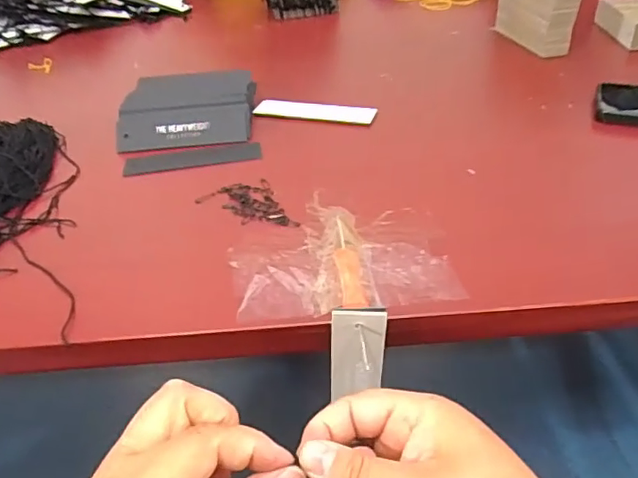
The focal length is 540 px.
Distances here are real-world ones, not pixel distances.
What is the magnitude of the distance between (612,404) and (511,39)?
808 mm

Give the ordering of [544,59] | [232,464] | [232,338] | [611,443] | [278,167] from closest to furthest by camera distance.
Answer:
[232,464] < [232,338] < [278,167] < [544,59] < [611,443]

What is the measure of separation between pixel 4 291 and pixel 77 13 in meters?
0.641

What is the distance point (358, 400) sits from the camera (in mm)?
261

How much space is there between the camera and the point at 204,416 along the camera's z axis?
23.8 cm

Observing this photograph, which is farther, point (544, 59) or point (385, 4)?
point (385, 4)

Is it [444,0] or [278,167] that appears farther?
[444,0]

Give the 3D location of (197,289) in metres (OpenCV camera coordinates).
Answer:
(-0.081, 0.034, 0.360)

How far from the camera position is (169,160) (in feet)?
1.669

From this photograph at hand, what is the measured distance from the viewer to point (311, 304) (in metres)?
0.343

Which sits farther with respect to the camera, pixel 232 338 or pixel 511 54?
pixel 511 54

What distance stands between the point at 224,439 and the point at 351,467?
5.6 cm

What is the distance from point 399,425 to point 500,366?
1.025m

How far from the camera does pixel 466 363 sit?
1.180m

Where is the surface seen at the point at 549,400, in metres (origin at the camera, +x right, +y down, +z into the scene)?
(0.483, 0.340, 1.153)

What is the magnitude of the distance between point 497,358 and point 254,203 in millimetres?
929

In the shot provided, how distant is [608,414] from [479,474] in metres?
1.073

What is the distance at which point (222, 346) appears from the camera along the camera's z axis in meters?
0.333

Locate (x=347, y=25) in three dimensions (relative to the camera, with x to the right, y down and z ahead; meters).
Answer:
(0.045, -0.333, 0.846)

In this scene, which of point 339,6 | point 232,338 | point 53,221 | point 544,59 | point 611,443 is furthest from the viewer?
point 611,443

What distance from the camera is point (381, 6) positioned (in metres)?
0.900

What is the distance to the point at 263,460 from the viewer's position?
0.233 metres

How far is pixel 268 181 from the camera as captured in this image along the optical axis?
46.4 cm
